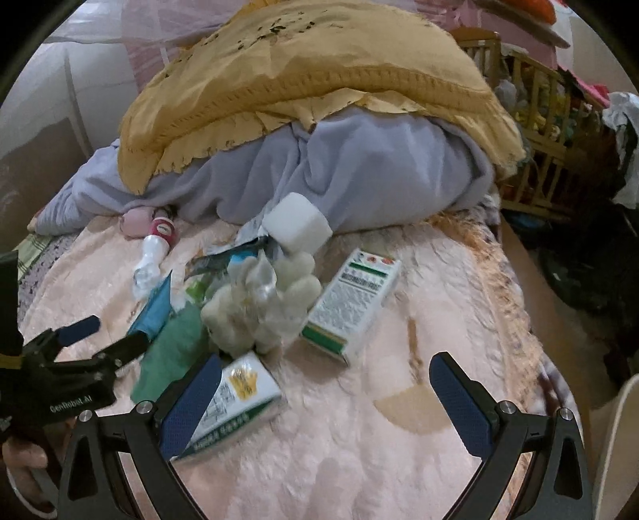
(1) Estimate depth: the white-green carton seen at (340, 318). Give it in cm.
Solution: approx. 19.8 centimeters
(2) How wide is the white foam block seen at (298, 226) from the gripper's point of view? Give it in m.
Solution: approx. 0.046 meters
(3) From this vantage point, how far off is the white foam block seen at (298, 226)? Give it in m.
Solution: approx. 0.172 meters
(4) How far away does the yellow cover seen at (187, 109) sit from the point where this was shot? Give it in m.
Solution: approx. 0.243 meters
